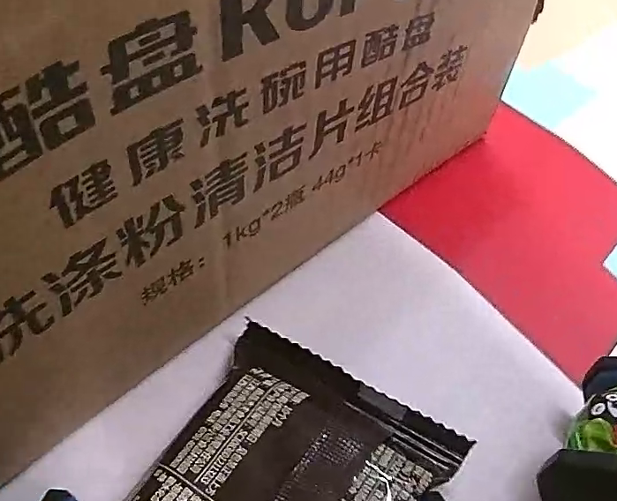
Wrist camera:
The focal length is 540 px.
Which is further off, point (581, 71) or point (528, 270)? point (581, 71)
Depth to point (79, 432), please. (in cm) 11.8
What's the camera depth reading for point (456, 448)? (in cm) 10.9
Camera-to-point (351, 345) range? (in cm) 13.9
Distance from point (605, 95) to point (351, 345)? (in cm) 20.0
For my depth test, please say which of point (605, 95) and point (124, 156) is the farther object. point (605, 95)
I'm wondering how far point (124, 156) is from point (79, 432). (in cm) 7.8
